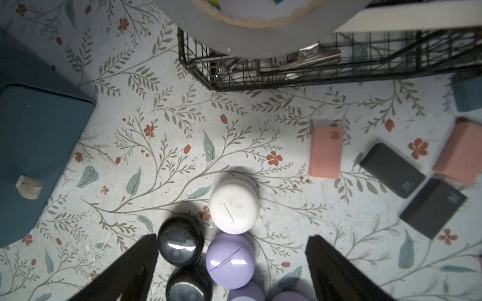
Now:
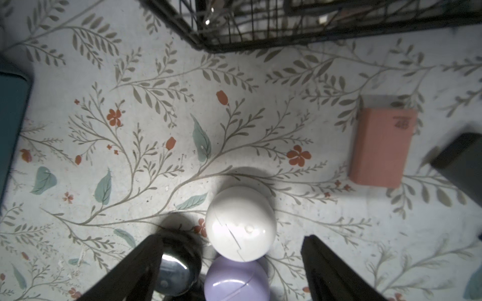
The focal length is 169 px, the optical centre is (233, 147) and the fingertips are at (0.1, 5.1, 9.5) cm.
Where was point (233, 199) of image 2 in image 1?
[229, 186]
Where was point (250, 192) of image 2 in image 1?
[241, 182]
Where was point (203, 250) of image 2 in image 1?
[205, 232]
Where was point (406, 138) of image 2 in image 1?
[339, 146]
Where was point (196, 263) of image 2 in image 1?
[201, 239]
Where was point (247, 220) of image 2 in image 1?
[238, 200]
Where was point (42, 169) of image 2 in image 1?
[89, 167]
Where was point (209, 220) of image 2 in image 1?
[212, 203]
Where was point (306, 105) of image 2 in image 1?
[278, 124]
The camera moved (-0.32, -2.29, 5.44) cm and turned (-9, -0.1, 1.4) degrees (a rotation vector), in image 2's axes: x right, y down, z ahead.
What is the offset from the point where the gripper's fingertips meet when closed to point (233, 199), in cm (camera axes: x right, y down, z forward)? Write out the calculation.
Same point in image 1: (229, 186)
Lens distortion: small
Without the rotation = (229, 186) rotated by (9, 0.1, -1.4) degrees = (230, 159)
Parallax in y = 159 − 199 = -40 px
Pixels from centre = 159 − 147 = 12 px
Depth = (focal length × move down − pixels from centre × move ahead) ÷ parallax = (169 × (-2.29) − 12 × 5.44) ÷ (-40) = (-387.01 − 65.28) ÷ (-40) = -452.29 ÷ (-40) = 11.3 cm
Right of the camera ≈ 0.0 cm
Down from the camera ≈ 3.3 cm
From the fingertips = (right, down, depth) − fingertips = (0.0, 3.3, 11.3) − (0.1, 5.1, 9.5) = (-0.1, -1.8, 1.8) cm
Is that point where the fingertips would close? no
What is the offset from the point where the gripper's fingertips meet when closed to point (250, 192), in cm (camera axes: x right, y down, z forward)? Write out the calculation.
Same point in image 1: (241, 182)
Lens distortion: small
Without the rotation = (241, 182) rotated by (9, 0.1, -1.4) degrees = (242, 155)
Parallax in y = 155 − 192 = -37 px
Pixels from centre = 155 − 147 = 8 px
Depth = (focal length × move down − pixels from centre × move ahead) ÷ parallax = (169 × (-2.29) − 8 × 5.44) ÷ (-37) = (-387.01 − 43.52) ÷ (-37) = -430.53 ÷ (-37) = 11.6 cm
Right of the camera ≈ 1.1 cm
Down from the camera ≈ 2.9 cm
From the fingertips = (right, down, depth) − fingertips = (1.1, 2.9, 11.6) − (0.1, 5.1, 9.5) = (1.0, -2.2, 2.1) cm
Is that point where the fingertips would close? no
